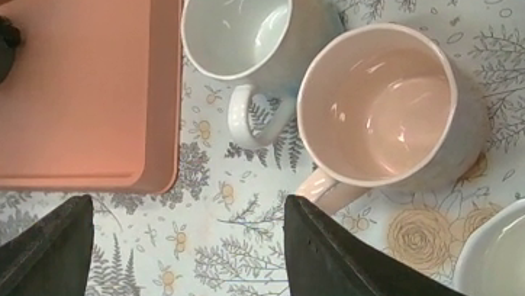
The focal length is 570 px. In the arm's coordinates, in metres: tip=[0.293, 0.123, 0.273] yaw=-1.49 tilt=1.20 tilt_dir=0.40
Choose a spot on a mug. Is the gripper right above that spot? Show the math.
Mug: at (389, 113)
Where the gripper would land: (461, 235)
Gap right in the picture ≈ -0.037 m
Gap up in the picture ≈ 0.081 m
Picture right, in the arm's axes = (cos(yaw), sin(yaw)) = (cos(-1.49), sin(-1.49)) = (0.081, -0.997)
Picture up, in the arm's axes = (-sin(yaw), cos(yaw)) = (0.997, 0.081)
Move = gap right * picture right + gap up * picture up = -0.037 * (0.081, -0.997) + 0.081 * (0.997, 0.081) = (0.078, 0.043) m
Goal = tip + move = (0.293, 0.123) + (0.078, 0.043) = (0.371, 0.166) m
Length of the move = sqrt(0.078^2 + 0.043^2) = 0.089 m
Lined up (within 0.02 m)? 0.089 >= 0.02, so no
